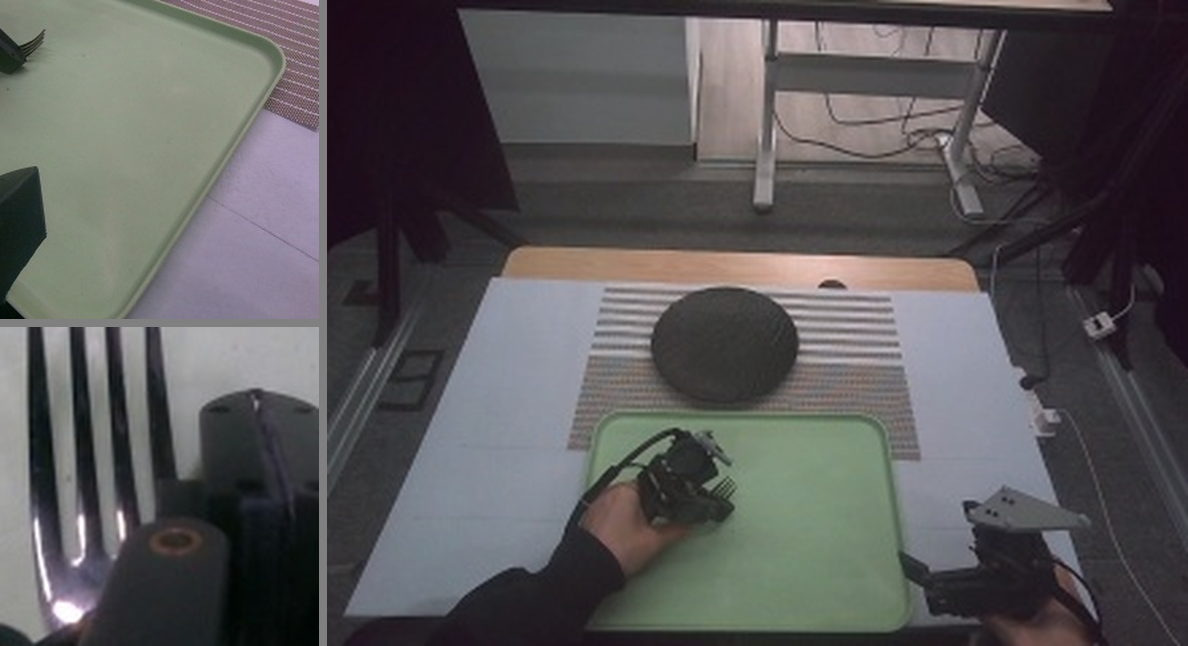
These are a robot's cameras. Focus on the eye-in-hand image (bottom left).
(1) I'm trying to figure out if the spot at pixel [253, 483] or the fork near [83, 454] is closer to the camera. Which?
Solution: the spot at pixel [253, 483]
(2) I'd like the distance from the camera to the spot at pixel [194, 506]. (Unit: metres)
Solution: 0.084 meters
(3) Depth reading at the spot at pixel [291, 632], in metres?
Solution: 0.082 meters
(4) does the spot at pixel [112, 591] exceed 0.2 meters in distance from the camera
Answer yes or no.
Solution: no
